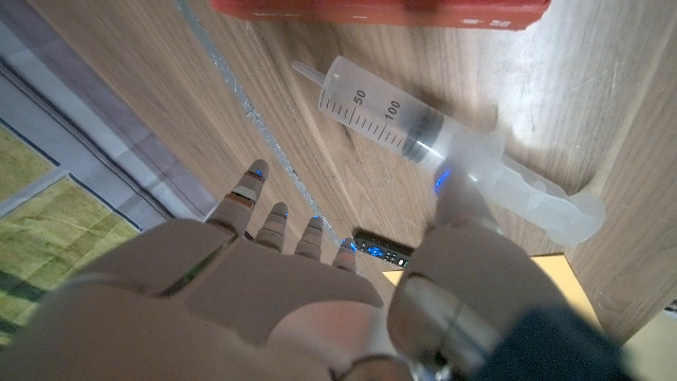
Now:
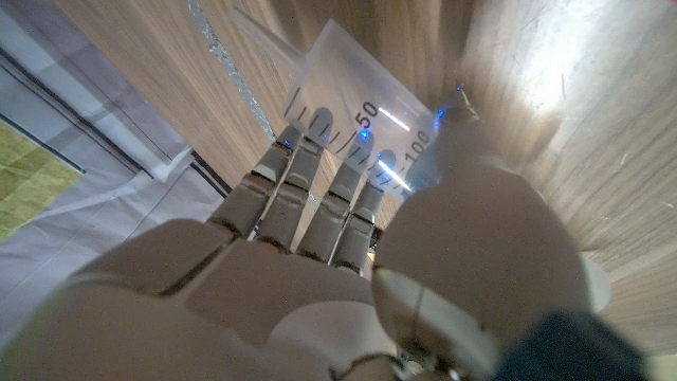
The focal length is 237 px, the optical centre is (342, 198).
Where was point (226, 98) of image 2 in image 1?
[256, 150]
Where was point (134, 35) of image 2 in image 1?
[190, 118]
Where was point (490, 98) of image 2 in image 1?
[438, 103]
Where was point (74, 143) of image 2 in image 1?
[136, 207]
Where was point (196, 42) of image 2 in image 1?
[236, 113]
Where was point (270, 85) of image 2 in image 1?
[290, 130]
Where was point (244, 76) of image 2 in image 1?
[271, 129]
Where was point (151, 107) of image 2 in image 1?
[191, 174]
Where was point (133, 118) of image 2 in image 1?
[178, 184]
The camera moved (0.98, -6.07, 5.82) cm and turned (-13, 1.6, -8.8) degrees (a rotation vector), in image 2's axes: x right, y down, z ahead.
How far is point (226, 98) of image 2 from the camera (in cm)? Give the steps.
Match in image 1: (256, 150)
Lens distortion: small, but non-square pixels can throw off triangulation
Estimated depth ≈ 27.2 cm
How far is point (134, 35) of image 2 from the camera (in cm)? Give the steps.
Match in image 1: (190, 118)
Lens distortion: small, but non-square pixels can throw off triangulation
Estimated depth ≈ 25.8 cm
